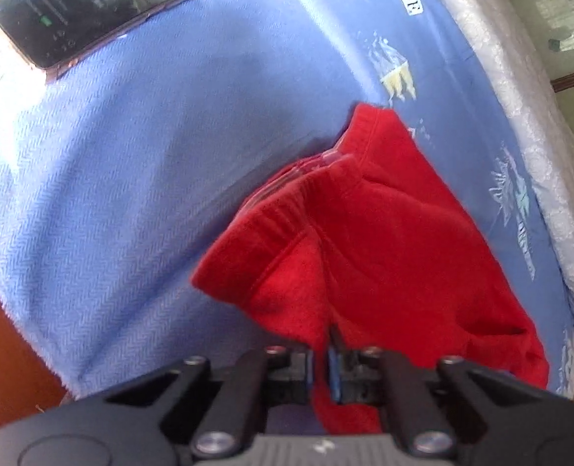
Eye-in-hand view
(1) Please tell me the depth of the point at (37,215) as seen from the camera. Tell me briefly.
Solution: Approximately 0.144m.
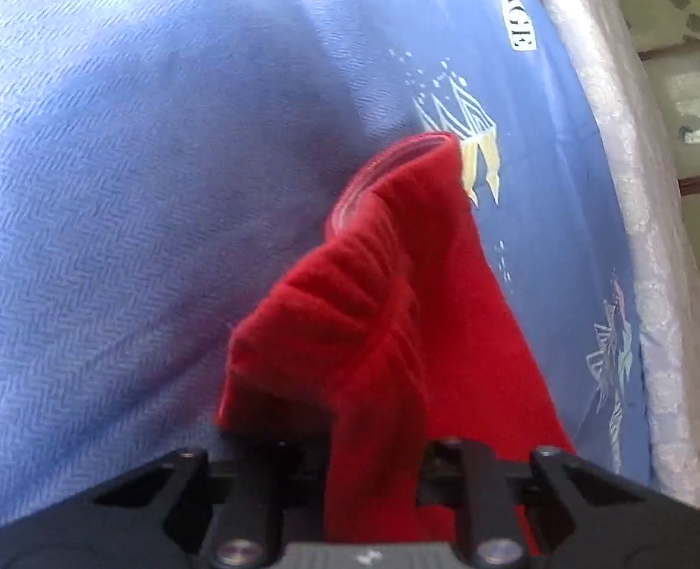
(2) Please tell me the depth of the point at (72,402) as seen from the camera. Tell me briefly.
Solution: Approximately 0.092m.
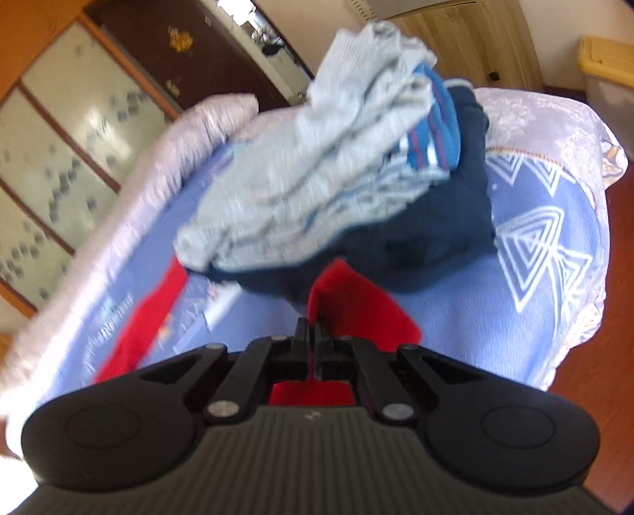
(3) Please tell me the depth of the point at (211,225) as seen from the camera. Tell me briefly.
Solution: Approximately 0.254m.
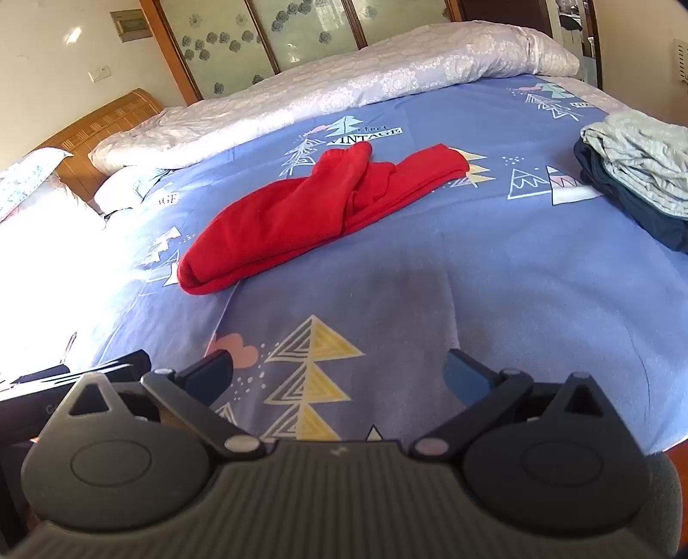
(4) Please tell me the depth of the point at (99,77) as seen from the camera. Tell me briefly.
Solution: Approximately 1.221m.
